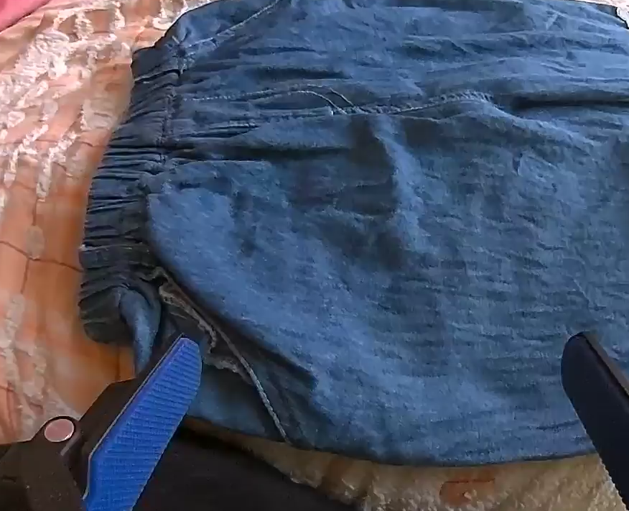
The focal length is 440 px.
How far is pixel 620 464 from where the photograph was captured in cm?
6.7

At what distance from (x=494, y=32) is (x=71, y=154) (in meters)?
0.309

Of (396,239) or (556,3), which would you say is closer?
(396,239)

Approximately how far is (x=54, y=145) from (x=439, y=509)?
293 mm

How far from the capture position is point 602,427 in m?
0.076

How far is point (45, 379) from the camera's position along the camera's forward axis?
7.16 inches

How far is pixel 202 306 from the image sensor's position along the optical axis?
0.163 meters

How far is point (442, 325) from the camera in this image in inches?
6.91

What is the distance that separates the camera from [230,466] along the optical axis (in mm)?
160

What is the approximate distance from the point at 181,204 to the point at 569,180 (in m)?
0.194

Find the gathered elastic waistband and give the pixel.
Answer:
(121, 220)

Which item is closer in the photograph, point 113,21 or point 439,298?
point 439,298

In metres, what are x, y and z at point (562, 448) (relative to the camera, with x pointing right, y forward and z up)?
(0.100, 0.152, -0.084)

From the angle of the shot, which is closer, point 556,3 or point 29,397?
point 29,397

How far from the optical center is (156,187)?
190mm

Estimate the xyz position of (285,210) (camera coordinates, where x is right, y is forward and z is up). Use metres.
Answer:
(-0.013, 0.199, 0.020)

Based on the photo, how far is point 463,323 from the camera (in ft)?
0.577

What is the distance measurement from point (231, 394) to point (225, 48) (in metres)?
0.205
